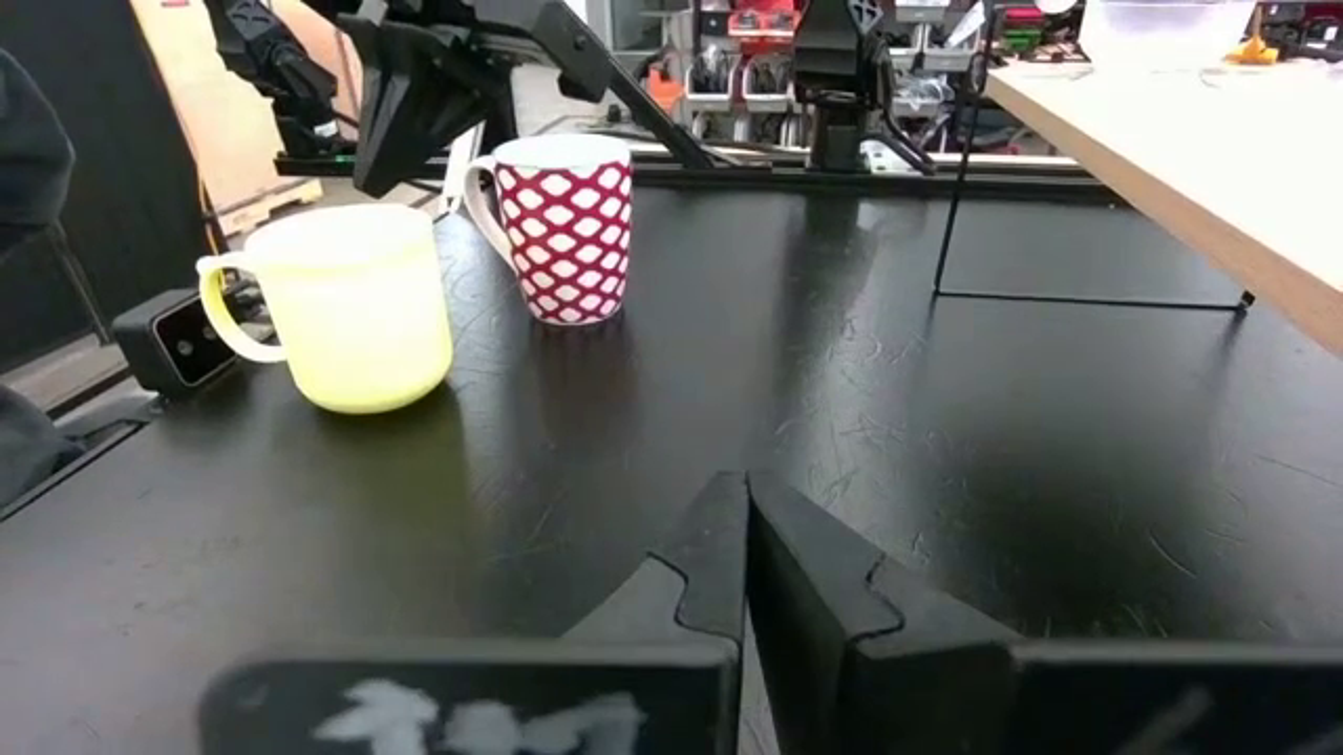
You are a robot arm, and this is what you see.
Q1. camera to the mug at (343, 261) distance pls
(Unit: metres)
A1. roughly 0.31 m

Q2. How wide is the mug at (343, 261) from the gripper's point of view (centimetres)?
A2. roughly 13 cm

